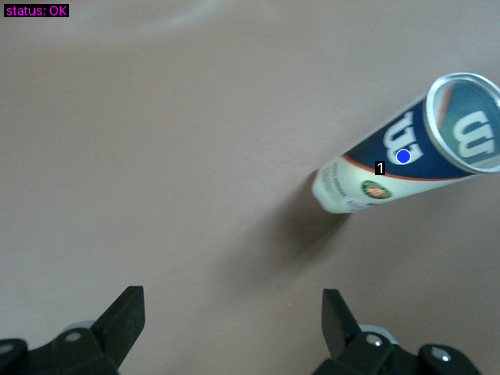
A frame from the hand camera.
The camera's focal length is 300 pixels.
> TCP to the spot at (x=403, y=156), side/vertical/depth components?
Shift 0.126 metres right, 0.082 metres up and 0.075 metres forward.
